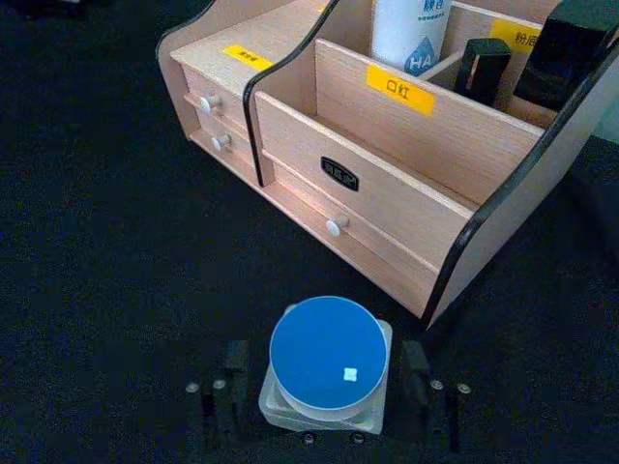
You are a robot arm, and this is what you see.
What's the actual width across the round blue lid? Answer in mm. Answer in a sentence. Side to side, the width of the round blue lid is about 50 millimeters.
